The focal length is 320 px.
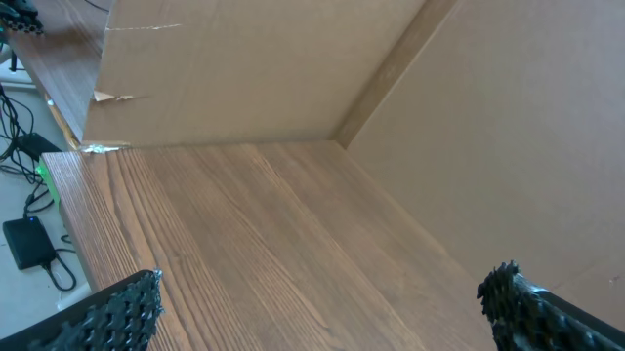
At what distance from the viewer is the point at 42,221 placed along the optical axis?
1246mm

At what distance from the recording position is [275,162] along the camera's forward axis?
803 millimetres

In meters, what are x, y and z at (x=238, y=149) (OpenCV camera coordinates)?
(-0.180, -0.064, 0.763)

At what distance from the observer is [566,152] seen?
2.407 feet

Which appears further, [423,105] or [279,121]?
[423,105]

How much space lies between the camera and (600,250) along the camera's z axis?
71.4 centimetres

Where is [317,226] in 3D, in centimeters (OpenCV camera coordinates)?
(0.9, 11.0, 69.3)

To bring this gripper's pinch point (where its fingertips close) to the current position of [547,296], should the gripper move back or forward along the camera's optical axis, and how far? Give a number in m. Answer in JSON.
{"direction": "back", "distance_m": 0.019}

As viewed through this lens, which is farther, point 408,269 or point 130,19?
point 408,269

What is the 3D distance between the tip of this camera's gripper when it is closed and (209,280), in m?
0.420

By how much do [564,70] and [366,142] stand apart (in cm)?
53.2

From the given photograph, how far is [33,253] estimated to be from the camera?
3.718 ft

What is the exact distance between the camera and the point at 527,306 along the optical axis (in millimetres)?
76

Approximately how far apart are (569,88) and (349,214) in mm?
587

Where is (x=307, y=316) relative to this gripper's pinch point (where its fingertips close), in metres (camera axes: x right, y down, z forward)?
(-0.009, 0.191, 0.411)

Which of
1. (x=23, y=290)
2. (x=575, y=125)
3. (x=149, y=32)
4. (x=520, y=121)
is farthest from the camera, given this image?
(x=23, y=290)

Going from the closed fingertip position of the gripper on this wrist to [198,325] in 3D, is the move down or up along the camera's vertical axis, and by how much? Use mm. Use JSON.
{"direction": "down", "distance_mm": 161}

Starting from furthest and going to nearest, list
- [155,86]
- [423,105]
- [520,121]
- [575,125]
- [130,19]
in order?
1. [423,105]
2. [520,121]
3. [575,125]
4. [155,86]
5. [130,19]

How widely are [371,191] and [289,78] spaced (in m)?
0.415

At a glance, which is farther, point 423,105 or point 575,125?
point 423,105

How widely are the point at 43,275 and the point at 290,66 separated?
1171mm

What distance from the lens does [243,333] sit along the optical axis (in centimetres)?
43.3

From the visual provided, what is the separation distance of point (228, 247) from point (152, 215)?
12.8 cm

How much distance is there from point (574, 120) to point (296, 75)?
65.0 centimetres

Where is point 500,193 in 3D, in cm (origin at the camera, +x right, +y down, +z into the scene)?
(48.7, 4.5, 82.2)

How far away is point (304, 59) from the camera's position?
0.726 meters

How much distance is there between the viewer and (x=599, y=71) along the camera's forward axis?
0.692 meters
